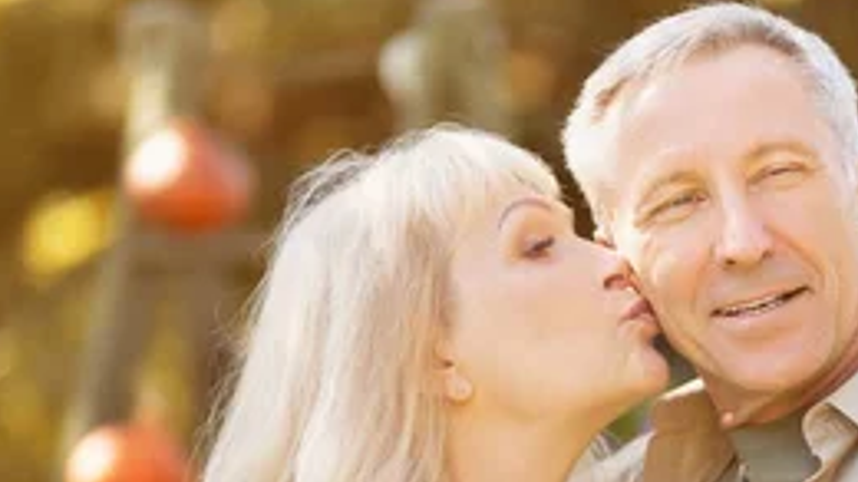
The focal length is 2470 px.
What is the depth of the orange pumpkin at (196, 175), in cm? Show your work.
Opposite edges: (122, 176), (254, 176)
Actual size ≈ 23.9 cm
Size in the image = 254 − 122 = 132 px
Depth = focal length × actual size ÷ size in the image = 2470 × 23.9 ÷ 132 = 447.2 cm
